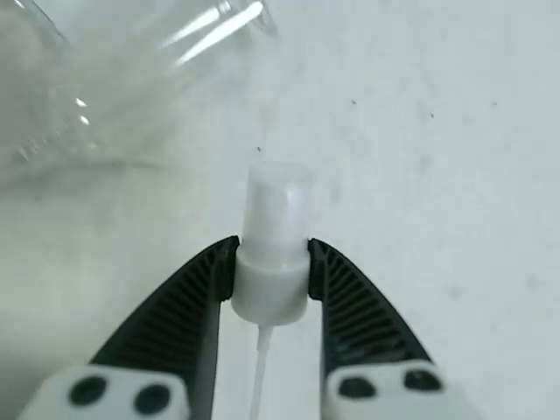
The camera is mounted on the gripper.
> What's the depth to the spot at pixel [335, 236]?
8.3 inches
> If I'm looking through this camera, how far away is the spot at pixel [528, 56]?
8.8 inches
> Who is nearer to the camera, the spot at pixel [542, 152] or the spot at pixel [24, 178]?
The spot at pixel [24, 178]
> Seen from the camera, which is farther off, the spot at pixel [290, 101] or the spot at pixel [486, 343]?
The spot at pixel [486, 343]
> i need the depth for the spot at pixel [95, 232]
7.3 inches
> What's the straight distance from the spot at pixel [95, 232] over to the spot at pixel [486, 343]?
8.9 inches
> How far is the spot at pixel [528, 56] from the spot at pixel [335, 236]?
5.9 inches
